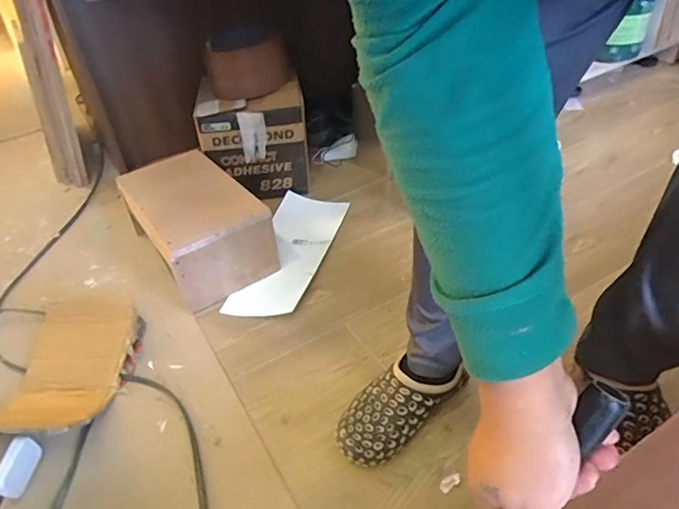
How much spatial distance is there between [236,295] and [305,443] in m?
0.379

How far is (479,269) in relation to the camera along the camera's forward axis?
0.291m

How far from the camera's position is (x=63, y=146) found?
4.369ft

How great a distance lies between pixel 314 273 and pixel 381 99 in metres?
0.769

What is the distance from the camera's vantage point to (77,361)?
885 millimetres

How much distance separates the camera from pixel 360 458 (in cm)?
69.8

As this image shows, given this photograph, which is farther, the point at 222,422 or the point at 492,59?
the point at 222,422

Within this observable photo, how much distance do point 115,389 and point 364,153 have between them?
35.21 inches

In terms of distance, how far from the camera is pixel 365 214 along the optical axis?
47.92 inches

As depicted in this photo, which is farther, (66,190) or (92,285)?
(66,190)

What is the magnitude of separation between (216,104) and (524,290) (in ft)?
3.486

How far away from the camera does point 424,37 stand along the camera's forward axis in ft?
0.850

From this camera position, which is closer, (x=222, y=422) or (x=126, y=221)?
(x=222, y=422)

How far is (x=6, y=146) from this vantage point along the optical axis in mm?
1674

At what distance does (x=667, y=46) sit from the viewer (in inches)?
67.92

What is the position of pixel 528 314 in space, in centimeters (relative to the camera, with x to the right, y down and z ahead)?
(11.2, 3.6, 29.5)

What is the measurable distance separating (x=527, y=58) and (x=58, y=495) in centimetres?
83.5

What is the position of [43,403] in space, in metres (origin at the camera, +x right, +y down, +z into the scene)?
(-0.526, 0.266, 0.818)

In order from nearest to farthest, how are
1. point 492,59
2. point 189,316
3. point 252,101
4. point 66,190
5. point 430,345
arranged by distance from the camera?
point 492,59 < point 430,345 < point 189,316 < point 252,101 < point 66,190

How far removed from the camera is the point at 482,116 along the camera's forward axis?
0.880ft

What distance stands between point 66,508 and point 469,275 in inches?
28.47

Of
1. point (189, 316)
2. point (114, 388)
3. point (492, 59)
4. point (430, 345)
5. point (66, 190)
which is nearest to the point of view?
point (492, 59)

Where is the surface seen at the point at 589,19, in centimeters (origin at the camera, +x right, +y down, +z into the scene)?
(22.6, -21.4, 45.6)
